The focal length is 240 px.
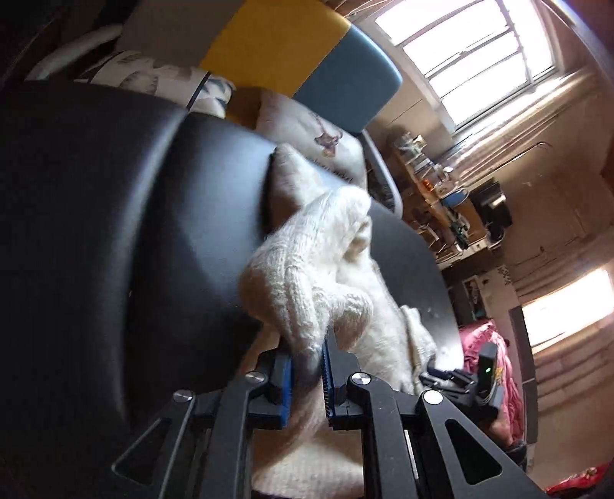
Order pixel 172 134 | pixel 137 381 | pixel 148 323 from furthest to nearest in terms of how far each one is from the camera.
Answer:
1. pixel 172 134
2. pixel 148 323
3. pixel 137 381

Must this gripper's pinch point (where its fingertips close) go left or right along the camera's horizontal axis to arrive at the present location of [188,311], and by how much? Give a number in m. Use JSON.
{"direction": "left", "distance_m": 0.107}

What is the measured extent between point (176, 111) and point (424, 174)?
1363 mm

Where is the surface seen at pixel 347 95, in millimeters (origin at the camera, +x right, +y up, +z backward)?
(169, 724, -780)

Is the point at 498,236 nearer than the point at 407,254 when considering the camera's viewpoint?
No

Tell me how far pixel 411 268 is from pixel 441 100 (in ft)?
4.448

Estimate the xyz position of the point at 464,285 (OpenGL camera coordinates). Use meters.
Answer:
(1.854, -0.209, -2.323)

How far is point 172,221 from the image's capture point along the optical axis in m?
0.214

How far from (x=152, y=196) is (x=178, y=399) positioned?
227mm

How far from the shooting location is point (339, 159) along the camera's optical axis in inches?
31.21

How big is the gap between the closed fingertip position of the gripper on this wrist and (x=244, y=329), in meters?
0.114

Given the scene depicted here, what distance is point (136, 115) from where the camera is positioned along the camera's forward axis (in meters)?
0.216

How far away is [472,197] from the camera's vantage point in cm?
200.0

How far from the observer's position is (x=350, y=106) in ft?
2.730

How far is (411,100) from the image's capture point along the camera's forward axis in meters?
1.058

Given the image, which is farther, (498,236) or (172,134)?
(498,236)

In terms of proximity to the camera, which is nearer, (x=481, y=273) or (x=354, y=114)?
(x=354, y=114)

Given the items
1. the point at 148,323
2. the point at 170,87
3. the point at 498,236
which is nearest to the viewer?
the point at 148,323

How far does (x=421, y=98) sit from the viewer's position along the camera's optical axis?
1.042m

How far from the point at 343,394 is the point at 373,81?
1111 mm

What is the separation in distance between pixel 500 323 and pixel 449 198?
1.633m

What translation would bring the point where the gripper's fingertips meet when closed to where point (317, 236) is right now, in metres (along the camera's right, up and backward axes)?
(0.006, 0.054, -0.008)

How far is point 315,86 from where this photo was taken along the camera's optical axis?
0.718 metres

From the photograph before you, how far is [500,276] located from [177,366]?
313.9cm

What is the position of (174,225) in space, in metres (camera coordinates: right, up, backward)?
(-0.137, 0.044, -0.214)

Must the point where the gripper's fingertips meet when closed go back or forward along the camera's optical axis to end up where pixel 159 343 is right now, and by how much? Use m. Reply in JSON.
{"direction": "forward", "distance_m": 0.032}

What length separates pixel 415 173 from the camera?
48.15 inches
